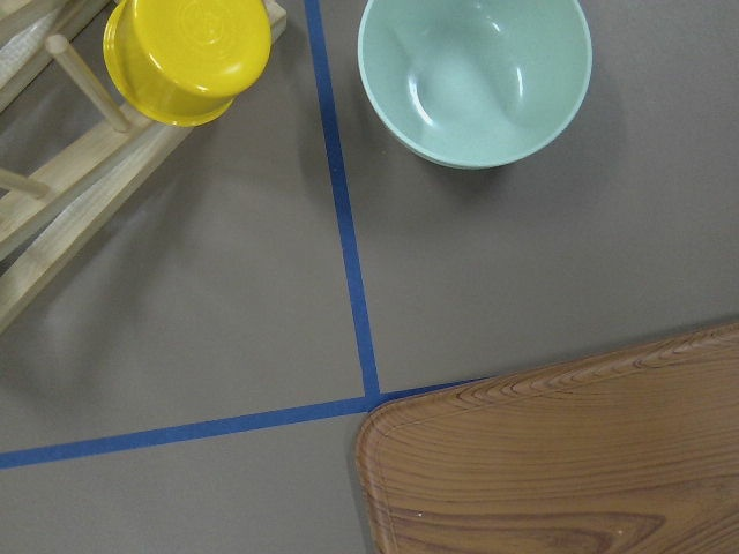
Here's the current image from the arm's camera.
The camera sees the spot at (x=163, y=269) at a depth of 35.3cm.
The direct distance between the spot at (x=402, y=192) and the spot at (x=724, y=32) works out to 25.3cm.
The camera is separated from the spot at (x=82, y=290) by 35.0cm.
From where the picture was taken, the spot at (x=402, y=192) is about 36.0cm away.
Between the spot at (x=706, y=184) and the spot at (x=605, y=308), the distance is 11.1cm.
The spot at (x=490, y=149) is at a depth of 33.7cm.
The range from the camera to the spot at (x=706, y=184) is 36.5cm.
